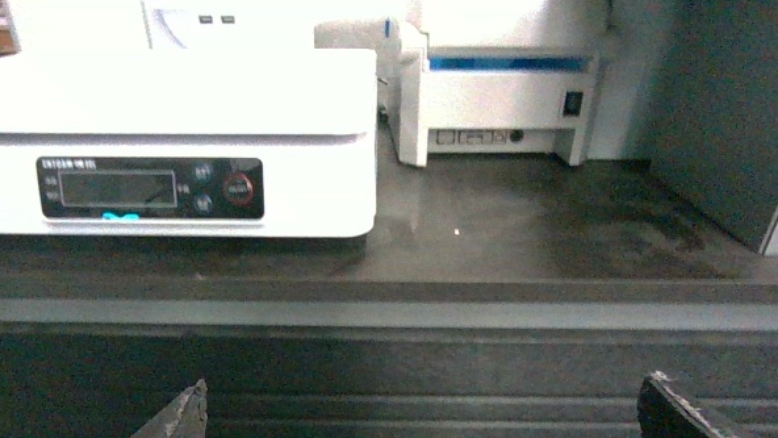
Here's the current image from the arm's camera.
> For a student exercise: find the displacement, in the gripper frame, from the fingertips to the white printer-like machine at pixel (503, 73). Round it. Write numbers in words.
Ten centimetres to the right, zero centimetres up and thirty-nine centimetres forward.
